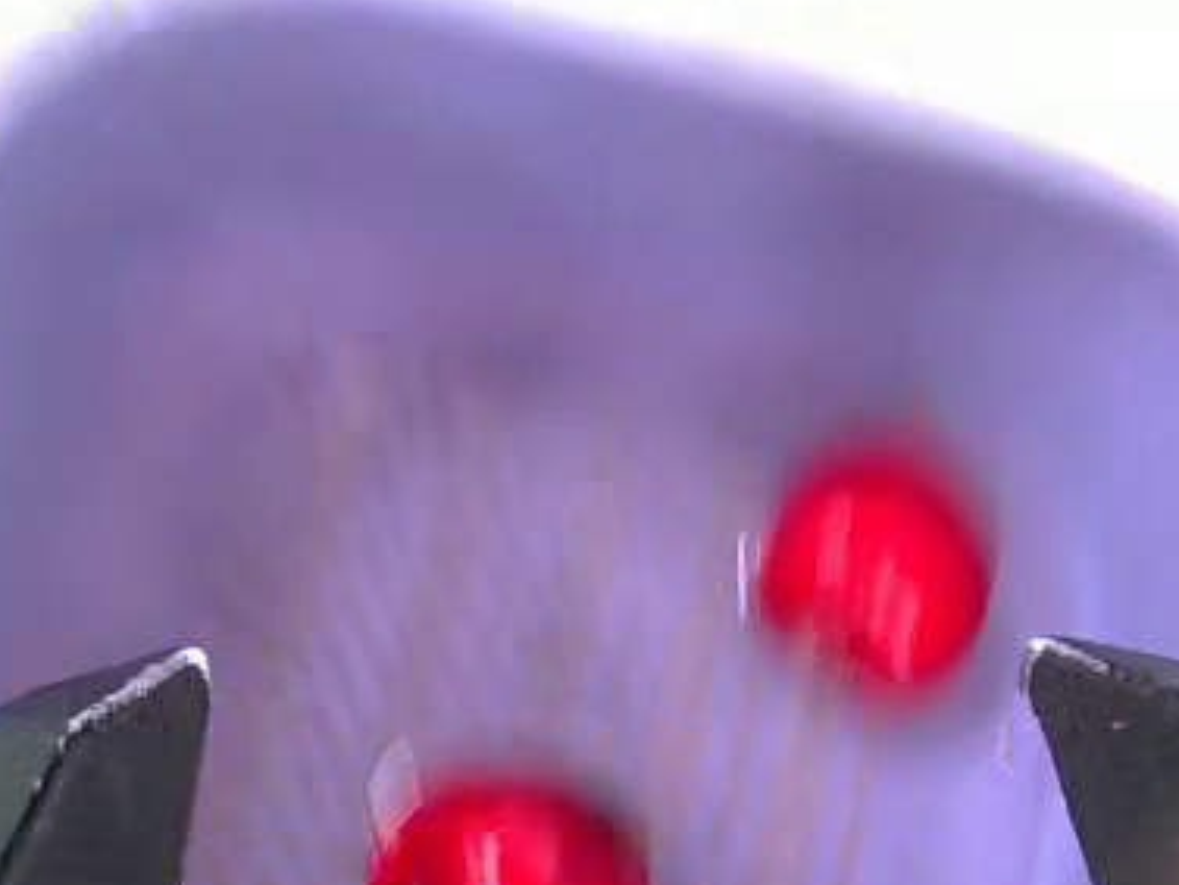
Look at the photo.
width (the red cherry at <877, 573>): 3 cm
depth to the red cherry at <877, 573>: 15 cm
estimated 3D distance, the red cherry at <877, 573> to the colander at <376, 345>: 7 cm
